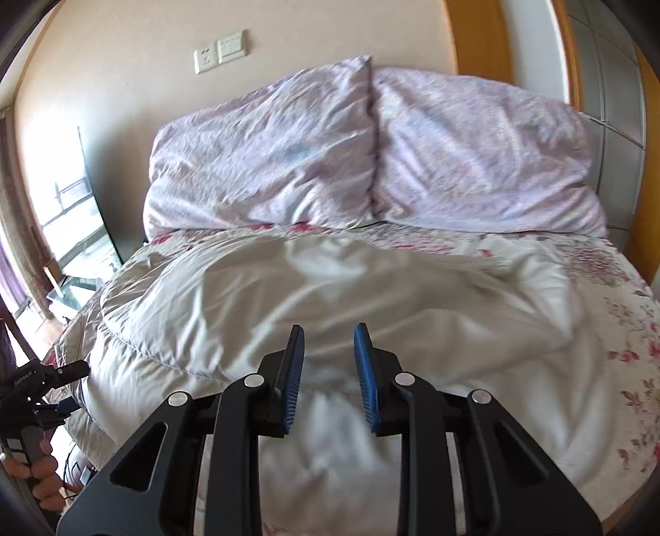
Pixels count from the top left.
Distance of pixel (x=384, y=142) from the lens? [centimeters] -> 44.9
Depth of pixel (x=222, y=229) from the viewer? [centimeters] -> 52.8
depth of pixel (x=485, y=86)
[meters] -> 0.346
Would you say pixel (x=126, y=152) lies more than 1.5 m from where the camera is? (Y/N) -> N.
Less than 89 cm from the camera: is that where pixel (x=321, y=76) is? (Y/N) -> Y.
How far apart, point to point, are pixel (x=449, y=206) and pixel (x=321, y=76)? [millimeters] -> 385
